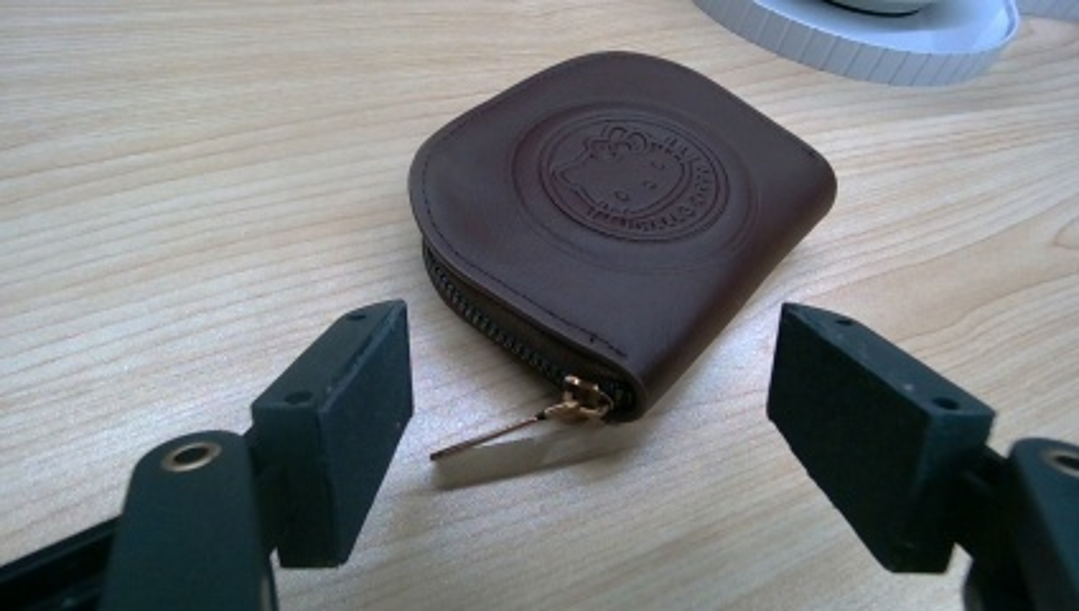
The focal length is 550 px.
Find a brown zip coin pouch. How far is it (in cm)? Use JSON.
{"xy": [617, 194], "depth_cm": 13.8}
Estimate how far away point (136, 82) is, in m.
0.18
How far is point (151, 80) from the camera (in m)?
0.18
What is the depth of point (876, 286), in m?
0.17
